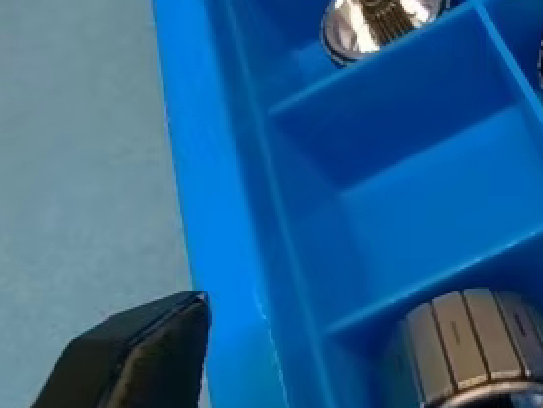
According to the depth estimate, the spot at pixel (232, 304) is 13.5 centimetres from the camera.
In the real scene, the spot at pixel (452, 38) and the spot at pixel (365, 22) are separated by 2.9 centimetres, point to point.
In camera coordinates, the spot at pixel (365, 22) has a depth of 19.0 centimetres.
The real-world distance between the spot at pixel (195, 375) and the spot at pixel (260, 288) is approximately 3.6 centimetres.
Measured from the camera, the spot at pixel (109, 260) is 24.9 centimetres away.
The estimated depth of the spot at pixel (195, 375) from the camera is 9.9 centimetres.
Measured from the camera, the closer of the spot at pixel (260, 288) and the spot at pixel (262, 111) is the spot at pixel (260, 288).
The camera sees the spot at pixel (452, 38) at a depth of 16.8 centimetres.
